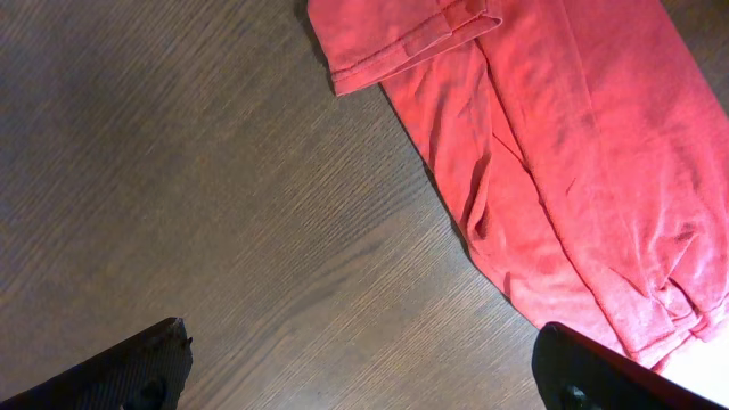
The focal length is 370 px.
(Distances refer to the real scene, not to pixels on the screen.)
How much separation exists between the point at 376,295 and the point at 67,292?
0.776ft

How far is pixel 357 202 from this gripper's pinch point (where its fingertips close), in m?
0.185

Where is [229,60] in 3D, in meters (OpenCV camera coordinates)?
(-0.090, -0.098, 0.252)

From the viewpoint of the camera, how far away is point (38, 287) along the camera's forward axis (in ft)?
0.911

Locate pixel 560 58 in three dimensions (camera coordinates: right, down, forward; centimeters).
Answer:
(13.8, -10.0, 25.4)

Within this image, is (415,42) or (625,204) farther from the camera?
(625,204)

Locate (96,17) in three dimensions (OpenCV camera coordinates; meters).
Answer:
(-0.176, -0.123, 0.242)

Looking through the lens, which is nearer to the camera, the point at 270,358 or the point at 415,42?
the point at 415,42

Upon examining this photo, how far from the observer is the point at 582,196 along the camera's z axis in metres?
0.276

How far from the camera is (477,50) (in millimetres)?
252

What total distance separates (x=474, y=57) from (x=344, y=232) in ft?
0.508

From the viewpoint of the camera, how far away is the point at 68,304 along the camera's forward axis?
11.09 inches

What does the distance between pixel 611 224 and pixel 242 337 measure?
0.301 meters

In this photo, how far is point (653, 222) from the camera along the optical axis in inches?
11.06

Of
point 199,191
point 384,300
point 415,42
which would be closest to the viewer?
point 415,42

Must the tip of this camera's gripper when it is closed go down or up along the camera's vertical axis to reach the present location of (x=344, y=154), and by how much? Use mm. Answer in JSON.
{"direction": "up", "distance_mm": 71}

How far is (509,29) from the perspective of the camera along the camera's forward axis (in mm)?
248

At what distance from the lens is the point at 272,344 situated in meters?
0.296

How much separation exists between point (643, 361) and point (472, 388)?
14.6cm

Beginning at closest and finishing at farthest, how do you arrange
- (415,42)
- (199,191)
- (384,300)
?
(415,42), (199,191), (384,300)

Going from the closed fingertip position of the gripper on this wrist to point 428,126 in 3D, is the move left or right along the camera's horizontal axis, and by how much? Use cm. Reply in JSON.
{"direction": "right", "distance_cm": 4.8}

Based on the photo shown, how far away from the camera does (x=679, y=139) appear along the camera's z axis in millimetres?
268

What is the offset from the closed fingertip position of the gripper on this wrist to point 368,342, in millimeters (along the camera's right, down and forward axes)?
(6, 78, 206)

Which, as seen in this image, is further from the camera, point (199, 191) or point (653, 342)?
point (653, 342)

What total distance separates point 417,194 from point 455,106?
0.068 m

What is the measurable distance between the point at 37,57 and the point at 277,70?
160 millimetres

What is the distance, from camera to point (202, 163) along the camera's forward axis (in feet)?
0.869
